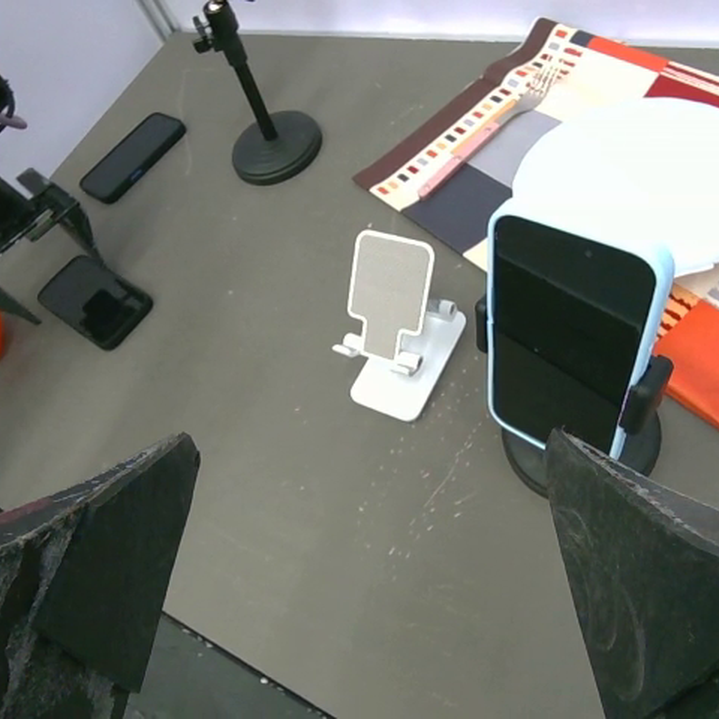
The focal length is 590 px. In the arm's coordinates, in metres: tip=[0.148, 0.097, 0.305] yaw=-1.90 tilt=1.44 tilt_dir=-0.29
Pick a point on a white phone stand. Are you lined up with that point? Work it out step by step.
White phone stand: pixel (409, 336)
Spot straight below the gripper: (491, 623)
Offset right in the image: about -0.035 m
Offset up in the image: about 0.189 m
Image right, in the arm's axes = (cos(yaw), sin(yaw)) = (cos(-1.90), sin(-1.90)) = (-0.323, -0.946)
Image up, in the arm's axes = (-sin(yaw), cos(yaw)) = (0.946, -0.323)
Move = offset right * image right + offset up * image up = -0.035 * (-0.323, -0.946) + 0.189 * (0.946, -0.323) = (0.190, -0.028) m
New position = tip + move = (0.148, 0.097) + (0.190, -0.028) = (0.338, 0.069) m
Length of the move = sqrt(0.190^2 + (-0.028)^2) = 0.192 m
Lined up (within 0.02 m)? 0.192 >= 0.02, so no
